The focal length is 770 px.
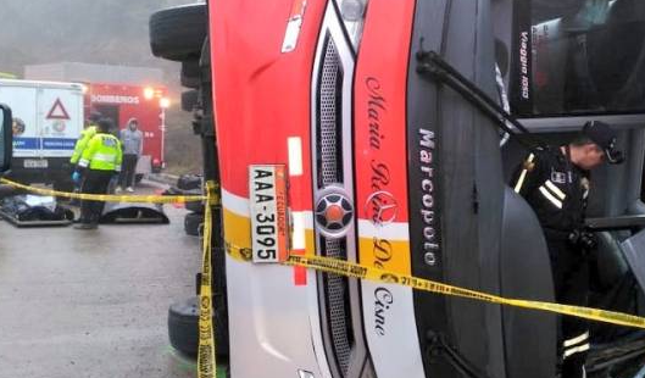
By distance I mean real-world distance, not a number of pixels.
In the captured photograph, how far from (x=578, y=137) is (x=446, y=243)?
1305 mm

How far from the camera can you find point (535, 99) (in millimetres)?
4018

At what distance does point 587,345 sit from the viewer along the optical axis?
361 cm

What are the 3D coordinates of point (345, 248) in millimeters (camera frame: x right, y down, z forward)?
(86, 217, 2817)

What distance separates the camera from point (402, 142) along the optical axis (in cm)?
278

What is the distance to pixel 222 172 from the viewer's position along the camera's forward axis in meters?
2.85

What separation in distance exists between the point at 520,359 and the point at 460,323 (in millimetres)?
408

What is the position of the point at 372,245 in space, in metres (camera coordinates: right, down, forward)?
(0.18, 0.21, 2.81)

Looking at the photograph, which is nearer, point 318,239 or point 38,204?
point 318,239

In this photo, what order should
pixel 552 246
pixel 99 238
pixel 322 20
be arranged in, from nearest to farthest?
pixel 322 20
pixel 552 246
pixel 99 238

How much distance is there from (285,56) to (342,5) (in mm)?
282

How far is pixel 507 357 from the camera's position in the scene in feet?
10.1

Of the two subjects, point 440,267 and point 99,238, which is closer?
point 440,267

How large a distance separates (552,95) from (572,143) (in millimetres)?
446

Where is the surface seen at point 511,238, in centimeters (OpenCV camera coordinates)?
(75, 20, 298)

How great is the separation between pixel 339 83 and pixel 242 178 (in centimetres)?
49

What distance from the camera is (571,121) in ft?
12.8

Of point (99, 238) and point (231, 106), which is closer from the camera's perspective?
point (231, 106)

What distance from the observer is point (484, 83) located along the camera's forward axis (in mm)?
2884

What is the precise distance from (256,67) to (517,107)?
168 cm

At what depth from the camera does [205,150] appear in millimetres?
3371

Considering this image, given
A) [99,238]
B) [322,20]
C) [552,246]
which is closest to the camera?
[322,20]

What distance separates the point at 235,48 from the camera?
278 cm
